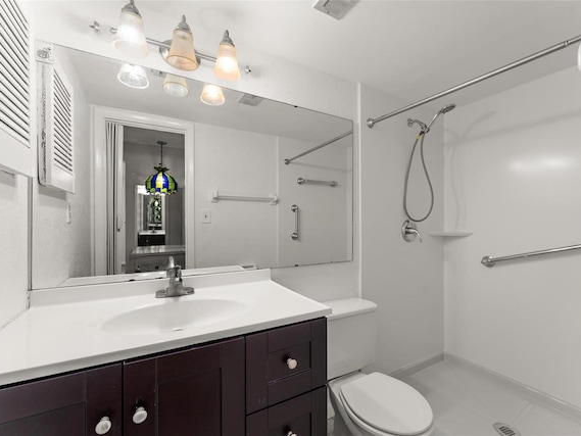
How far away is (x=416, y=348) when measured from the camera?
2.12 meters

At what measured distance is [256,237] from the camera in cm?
150

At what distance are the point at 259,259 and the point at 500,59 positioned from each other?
186 centimetres

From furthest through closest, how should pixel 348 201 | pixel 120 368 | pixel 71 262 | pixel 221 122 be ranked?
pixel 348 201 > pixel 221 122 > pixel 71 262 > pixel 120 368

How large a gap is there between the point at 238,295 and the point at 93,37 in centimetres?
123

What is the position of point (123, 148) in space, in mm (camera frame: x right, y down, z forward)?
(-727, -303, 1210)

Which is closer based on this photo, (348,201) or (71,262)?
(71,262)

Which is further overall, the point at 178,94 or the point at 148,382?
the point at 178,94

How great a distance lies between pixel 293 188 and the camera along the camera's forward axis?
1.63m

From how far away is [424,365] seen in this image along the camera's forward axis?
215 cm

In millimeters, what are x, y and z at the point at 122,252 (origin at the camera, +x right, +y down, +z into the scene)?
(-731, 151, 1209)

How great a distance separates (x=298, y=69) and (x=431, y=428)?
190cm

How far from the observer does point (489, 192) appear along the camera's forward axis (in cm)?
203

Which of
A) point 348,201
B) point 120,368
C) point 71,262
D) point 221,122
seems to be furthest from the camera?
point 348,201

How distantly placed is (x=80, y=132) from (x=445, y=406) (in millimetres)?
2524

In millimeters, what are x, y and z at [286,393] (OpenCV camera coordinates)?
(-12, 569, 878)

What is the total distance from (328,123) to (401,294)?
1.37m

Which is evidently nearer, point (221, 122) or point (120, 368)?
point (120, 368)

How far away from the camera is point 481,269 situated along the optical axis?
207 centimetres

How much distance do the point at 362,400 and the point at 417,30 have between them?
1.81 metres

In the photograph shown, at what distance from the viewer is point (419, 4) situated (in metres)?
1.18

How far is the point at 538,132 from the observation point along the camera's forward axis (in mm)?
1784

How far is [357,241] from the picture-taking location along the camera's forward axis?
1.84 metres
